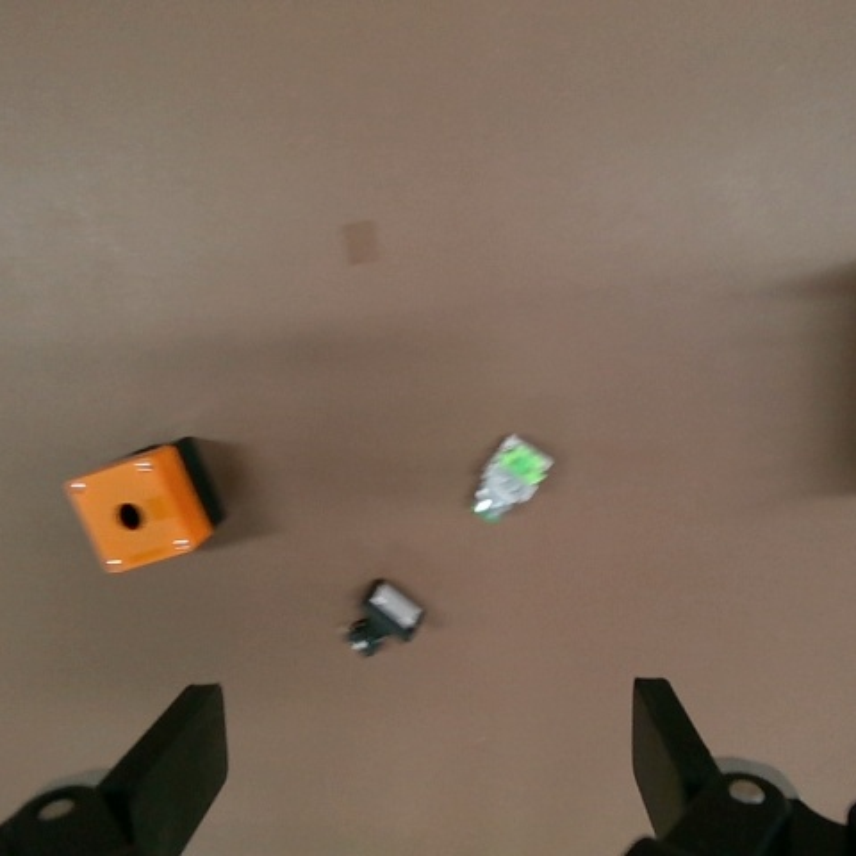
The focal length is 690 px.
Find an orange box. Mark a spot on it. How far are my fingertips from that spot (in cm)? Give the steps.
Where the fingertips would meet: pixel (433, 697), depth ~ 16.4 cm
Orange box: pixel (141, 505), depth ~ 50.4 cm
Ahead = object depth - fingertip depth = 50.4 - 16.4 = 34.0 cm
Right of the fingertips ~ -23.5 cm
Down from the fingertips ~ -1.1 cm
Distance = sqrt(ahead**2 + right**2 + down**2) = sqrt(34.0**2 + (-23.5)**2 + (-1.1)**2) = 41.3 cm
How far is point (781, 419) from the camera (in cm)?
52.2
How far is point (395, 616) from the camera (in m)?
0.553
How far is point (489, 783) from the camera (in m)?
0.623
